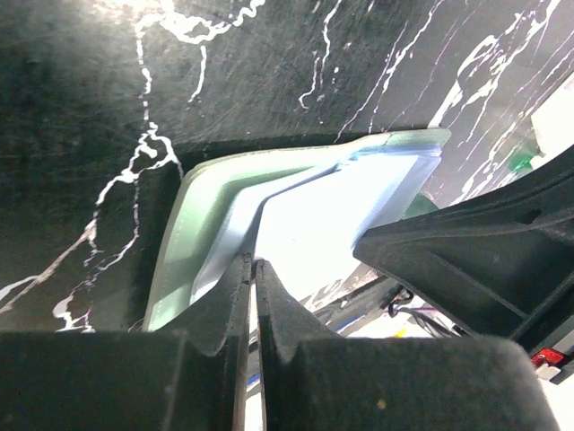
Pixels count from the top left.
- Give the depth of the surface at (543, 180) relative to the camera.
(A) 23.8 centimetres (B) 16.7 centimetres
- B
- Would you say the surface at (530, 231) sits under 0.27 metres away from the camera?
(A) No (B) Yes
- B
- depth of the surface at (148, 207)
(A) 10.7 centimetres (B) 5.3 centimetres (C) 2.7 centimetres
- A
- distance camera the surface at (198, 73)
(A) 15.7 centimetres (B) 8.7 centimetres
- B
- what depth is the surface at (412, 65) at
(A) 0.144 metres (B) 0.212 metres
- A
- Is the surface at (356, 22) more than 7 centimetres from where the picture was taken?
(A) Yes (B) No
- A
